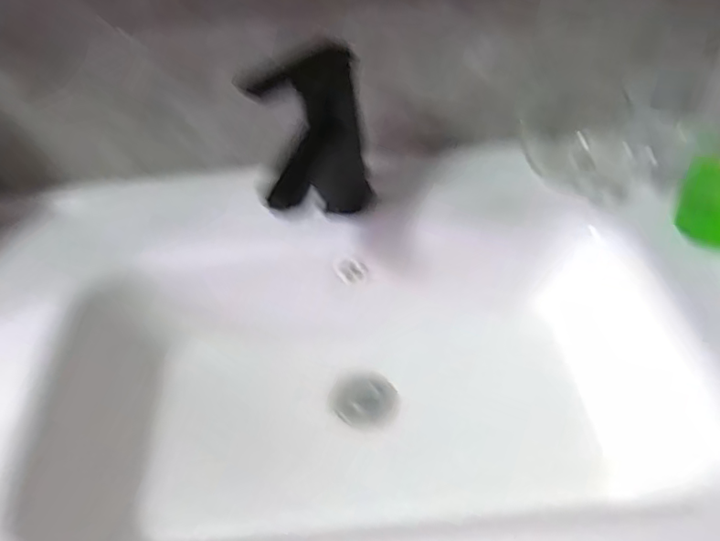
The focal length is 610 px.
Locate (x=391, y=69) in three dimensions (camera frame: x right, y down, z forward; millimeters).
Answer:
(32, -202, 610)

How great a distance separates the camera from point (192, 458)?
572 mm

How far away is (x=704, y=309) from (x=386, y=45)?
1.254 ft

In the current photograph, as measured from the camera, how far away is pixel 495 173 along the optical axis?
62.3 cm

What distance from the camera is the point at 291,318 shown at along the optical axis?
2.006ft

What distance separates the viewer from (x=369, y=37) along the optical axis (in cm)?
60.1

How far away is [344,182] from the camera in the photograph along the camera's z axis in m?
0.606

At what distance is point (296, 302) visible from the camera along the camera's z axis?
613mm

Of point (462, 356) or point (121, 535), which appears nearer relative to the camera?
point (121, 535)

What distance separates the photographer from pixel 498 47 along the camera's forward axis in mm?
593

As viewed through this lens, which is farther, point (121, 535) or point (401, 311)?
point (401, 311)

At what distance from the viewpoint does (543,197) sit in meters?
0.612

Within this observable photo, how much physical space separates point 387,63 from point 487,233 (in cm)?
19.9

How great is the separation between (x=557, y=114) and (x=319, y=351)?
1.122 ft

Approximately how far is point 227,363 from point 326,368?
0.098 metres

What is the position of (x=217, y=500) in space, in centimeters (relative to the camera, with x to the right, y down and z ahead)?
(-13.1, 21.2, 56.0)

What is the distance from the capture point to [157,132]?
65.0 cm

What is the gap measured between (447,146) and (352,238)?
0.137 meters

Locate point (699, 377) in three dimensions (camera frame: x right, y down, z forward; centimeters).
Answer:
(28.2, 8.9, 50.4)

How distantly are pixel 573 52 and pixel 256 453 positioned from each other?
50.0 centimetres

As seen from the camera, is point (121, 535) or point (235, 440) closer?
point (121, 535)
